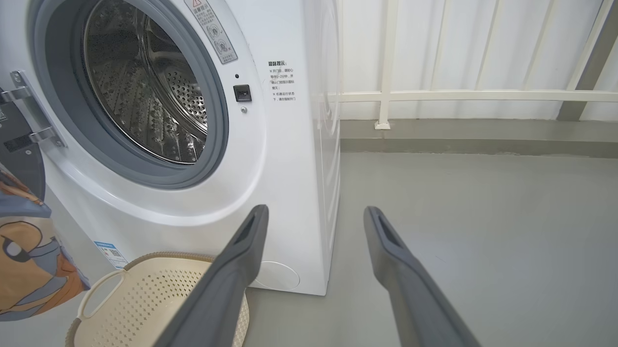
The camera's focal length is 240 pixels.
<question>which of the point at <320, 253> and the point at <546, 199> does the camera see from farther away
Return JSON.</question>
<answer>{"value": "point at <546, 199>"}</answer>
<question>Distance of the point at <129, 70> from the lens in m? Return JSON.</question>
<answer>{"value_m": 0.494}</answer>
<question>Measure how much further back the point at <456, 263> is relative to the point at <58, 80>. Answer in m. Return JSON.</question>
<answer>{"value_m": 0.203}</answer>
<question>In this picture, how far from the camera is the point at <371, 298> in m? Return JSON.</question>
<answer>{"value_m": 0.523}</answer>
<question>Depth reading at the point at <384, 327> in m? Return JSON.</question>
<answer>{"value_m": 0.472}</answer>
